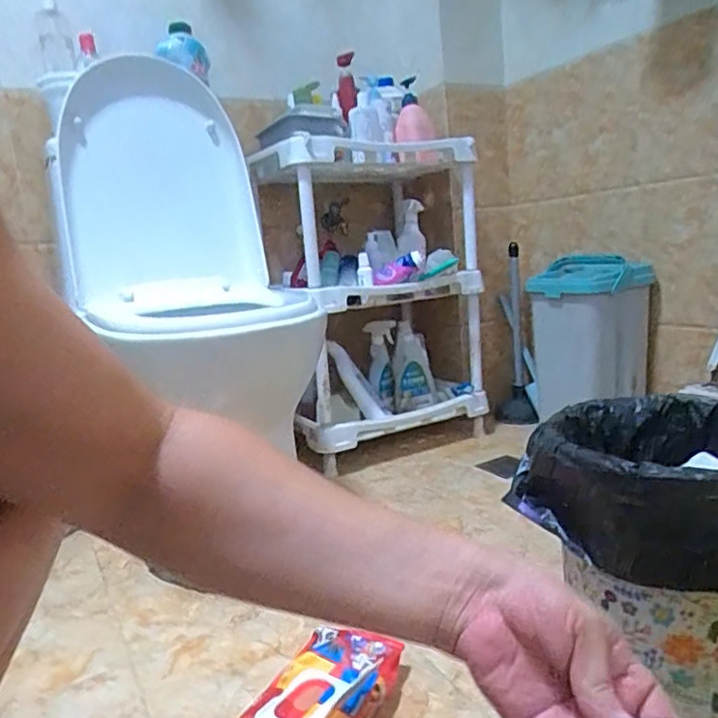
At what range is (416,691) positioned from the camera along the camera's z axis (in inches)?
25.90

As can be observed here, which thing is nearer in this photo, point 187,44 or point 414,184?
point 187,44

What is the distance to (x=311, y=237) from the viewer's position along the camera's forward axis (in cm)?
119.9

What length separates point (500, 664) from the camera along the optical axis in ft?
1.051

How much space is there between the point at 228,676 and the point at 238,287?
0.670 metres

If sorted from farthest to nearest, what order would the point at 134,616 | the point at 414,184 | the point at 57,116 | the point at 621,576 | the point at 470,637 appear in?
1. the point at 414,184
2. the point at 57,116
3. the point at 134,616
4. the point at 621,576
5. the point at 470,637

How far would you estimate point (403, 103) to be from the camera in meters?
1.332

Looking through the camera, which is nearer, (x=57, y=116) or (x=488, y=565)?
(x=488, y=565)

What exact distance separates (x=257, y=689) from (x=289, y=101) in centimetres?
107.7

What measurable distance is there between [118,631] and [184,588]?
0.364 ft

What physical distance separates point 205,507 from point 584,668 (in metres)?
0.222

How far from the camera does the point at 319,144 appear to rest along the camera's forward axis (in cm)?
115.6

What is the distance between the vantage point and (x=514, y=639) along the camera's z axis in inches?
12.70

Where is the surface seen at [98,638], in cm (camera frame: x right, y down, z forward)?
(-34.3, 36.7, 79.4)

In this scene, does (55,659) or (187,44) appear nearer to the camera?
(55,659)

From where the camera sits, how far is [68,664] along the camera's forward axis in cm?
74.8

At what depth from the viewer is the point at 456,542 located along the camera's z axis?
360 millimetres

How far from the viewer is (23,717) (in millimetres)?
665

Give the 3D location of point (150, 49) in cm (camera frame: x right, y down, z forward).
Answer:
(-38.9, -57.6, 112.5)

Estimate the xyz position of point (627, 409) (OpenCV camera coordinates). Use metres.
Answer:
(0.295, 0.056, 0.664)

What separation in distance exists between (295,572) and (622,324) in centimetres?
112.1

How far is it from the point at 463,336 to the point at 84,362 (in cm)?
125.2

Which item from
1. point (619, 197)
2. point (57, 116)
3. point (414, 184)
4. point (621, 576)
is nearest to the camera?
point (621, 576)
